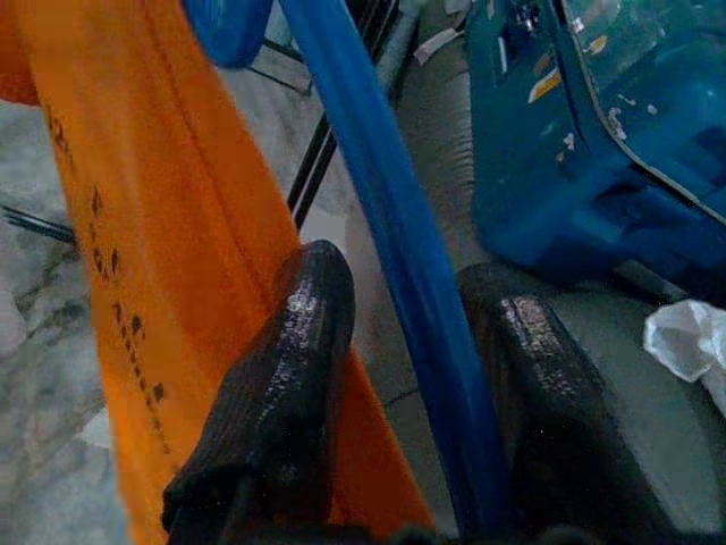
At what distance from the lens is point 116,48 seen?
0.429 feet

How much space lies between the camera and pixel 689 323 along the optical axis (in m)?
0.36

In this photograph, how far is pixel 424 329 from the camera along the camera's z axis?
0.07 meters

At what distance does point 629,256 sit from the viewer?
1.530 ft

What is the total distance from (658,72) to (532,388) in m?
0.42

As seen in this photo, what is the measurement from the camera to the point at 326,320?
74 mm

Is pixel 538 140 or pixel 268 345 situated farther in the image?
pixel 538 140

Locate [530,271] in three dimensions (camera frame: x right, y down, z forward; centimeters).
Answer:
(19.4, 0.6, 53.4)

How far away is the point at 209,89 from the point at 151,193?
30 millimetres

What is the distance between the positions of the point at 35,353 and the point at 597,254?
0.79 m

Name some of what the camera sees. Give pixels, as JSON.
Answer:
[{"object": "blue hanger", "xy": [397, 260]}]

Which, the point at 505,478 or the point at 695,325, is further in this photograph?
the point at 695,325

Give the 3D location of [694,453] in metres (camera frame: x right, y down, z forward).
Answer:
(0.237, 0.134, 0.327)

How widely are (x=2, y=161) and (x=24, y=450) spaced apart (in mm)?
502

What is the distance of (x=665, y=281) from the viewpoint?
0.49m

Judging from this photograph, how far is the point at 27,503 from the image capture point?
60.2 centimetres

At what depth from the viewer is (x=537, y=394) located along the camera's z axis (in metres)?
0.06

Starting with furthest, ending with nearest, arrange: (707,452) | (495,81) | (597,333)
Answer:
1. (495,81)
2. (597,333)
3. (707,452)
